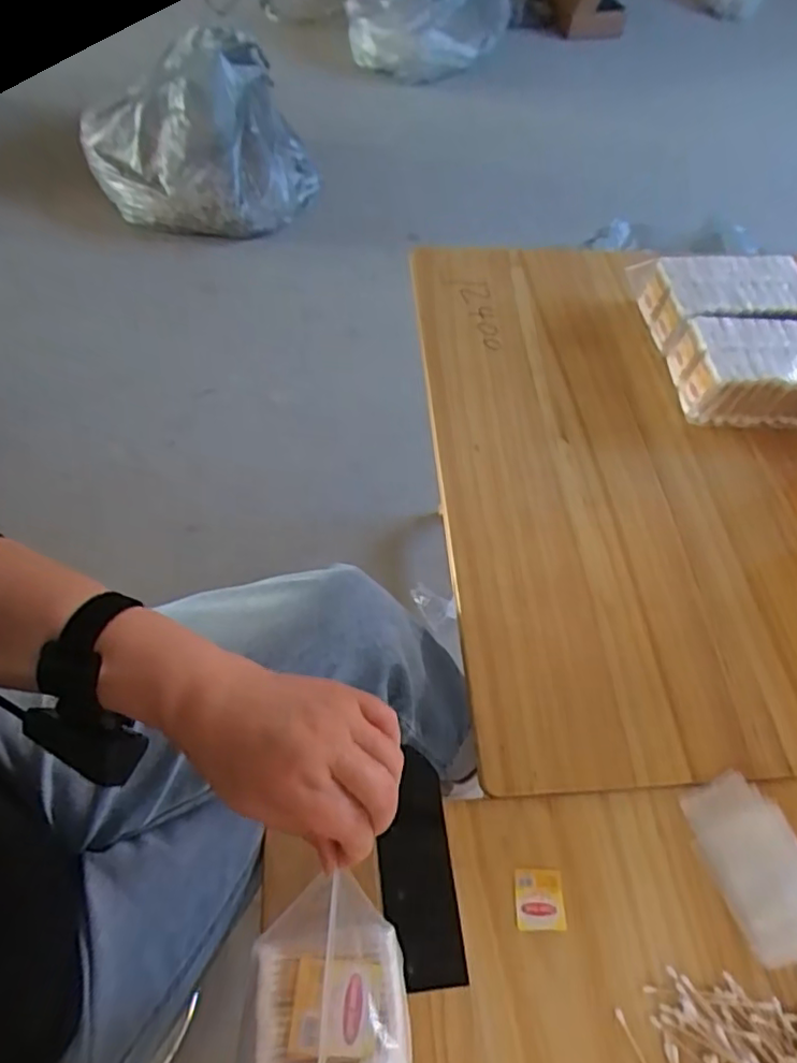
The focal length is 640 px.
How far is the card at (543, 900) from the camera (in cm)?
52.1
